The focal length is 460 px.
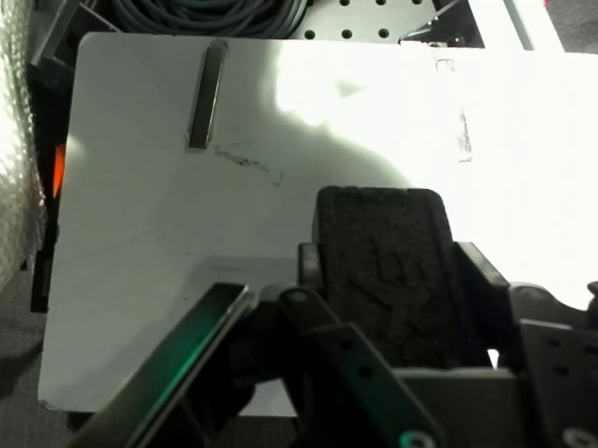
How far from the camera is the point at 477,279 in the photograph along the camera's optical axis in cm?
14.4

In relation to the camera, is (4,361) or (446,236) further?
(4,361)

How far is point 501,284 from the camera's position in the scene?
132 mm

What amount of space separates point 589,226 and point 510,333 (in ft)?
0.518

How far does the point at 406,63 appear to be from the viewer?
0.254 meters

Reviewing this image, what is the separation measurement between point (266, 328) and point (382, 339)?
38 mm

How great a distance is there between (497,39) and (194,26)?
0.182 metres

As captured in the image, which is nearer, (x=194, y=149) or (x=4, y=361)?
(x=194, y=149)

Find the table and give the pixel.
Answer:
[148,212]

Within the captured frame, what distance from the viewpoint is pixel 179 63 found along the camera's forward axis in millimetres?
256

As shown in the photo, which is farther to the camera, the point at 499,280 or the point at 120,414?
the point at 499,280

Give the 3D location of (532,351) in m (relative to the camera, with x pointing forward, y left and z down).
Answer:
(0.093, -0.048, 0.026)

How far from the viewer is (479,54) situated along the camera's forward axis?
0.831ft

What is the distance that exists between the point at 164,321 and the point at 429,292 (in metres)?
0.141

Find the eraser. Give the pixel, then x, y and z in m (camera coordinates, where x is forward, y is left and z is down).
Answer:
[387,280], at (0.147, -0.028, 0.018)

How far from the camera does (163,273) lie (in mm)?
235

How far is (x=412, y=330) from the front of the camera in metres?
0.136

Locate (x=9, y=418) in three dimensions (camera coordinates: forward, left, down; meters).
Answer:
(1.007, 0.627, 0.423)

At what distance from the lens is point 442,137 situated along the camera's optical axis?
0.805 feet
